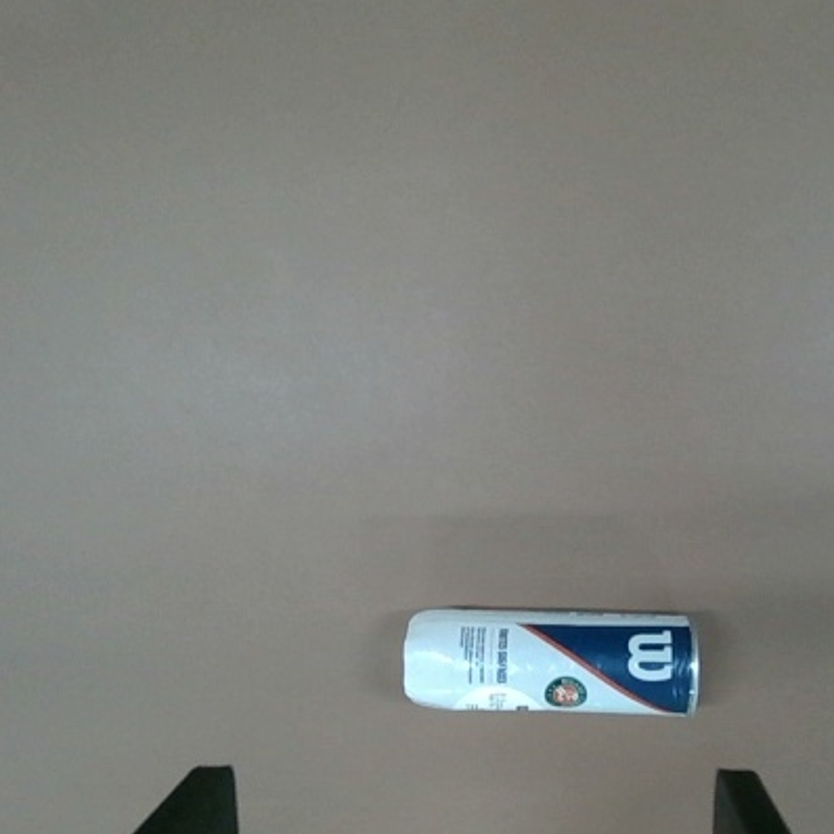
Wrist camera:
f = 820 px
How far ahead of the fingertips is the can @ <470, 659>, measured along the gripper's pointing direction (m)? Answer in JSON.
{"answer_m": 0.407}
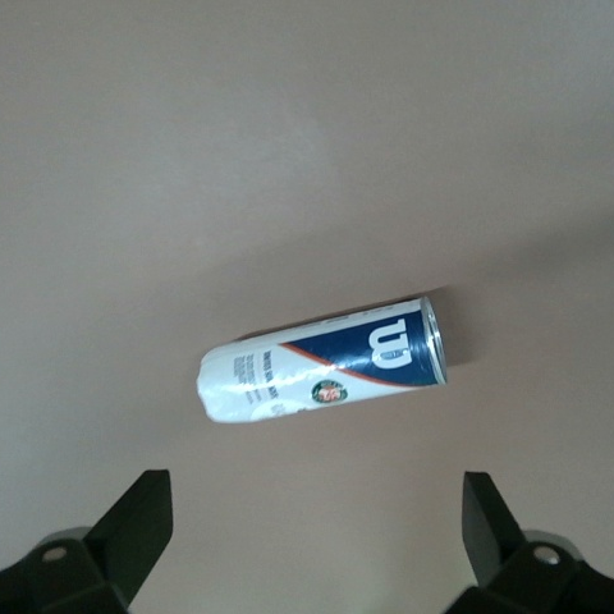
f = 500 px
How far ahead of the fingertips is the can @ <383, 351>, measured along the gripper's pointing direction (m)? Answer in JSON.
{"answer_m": 0.221}
